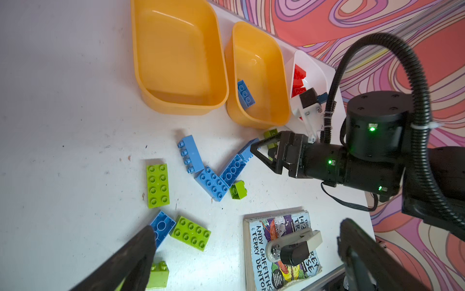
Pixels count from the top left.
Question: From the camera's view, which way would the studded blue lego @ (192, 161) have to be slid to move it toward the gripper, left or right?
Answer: right

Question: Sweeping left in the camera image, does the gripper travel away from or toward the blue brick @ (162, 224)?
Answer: toward

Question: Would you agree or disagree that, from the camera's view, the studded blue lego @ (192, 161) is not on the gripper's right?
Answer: agree

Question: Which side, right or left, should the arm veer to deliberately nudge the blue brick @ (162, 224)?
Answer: left

